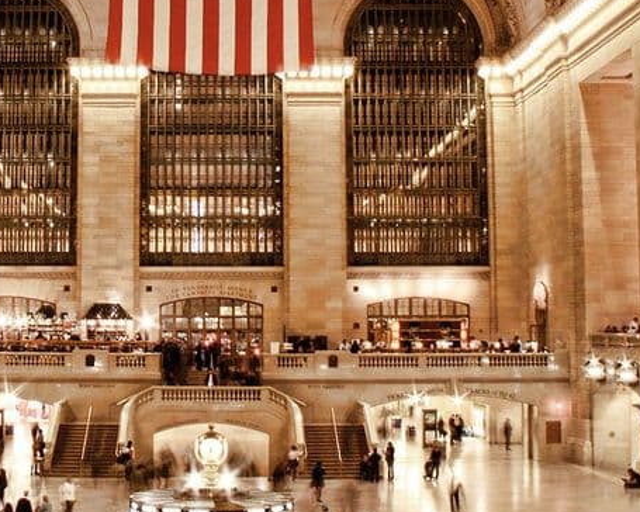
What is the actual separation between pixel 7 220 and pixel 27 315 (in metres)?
3.21

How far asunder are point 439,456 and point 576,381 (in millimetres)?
6006

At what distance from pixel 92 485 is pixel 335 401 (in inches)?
319

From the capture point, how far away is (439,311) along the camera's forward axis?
126 feet

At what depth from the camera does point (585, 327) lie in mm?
31637

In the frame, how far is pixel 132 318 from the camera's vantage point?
36.7 meters

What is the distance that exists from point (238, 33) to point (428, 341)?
21.9m

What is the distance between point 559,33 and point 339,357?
10761 millimetres

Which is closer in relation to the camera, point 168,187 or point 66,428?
point 66,428

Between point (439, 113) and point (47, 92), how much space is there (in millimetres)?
12953

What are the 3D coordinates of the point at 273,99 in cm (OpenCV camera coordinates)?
(-152, -515, 3817)

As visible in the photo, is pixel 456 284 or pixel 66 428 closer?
pixel 66 428

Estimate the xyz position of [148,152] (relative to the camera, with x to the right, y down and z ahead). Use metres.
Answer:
(-5.62, -3.39, 37.84)

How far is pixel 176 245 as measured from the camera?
37797 mm

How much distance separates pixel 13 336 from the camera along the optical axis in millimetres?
36312

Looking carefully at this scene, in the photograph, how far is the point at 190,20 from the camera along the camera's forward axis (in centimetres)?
1736

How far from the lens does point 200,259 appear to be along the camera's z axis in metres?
37.8

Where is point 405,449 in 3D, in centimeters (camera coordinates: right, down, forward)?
(246, 561, 3443)

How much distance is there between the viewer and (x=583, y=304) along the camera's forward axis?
3176 cm

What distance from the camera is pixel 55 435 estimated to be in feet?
92.2

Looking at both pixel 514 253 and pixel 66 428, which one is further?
pixel 514 253
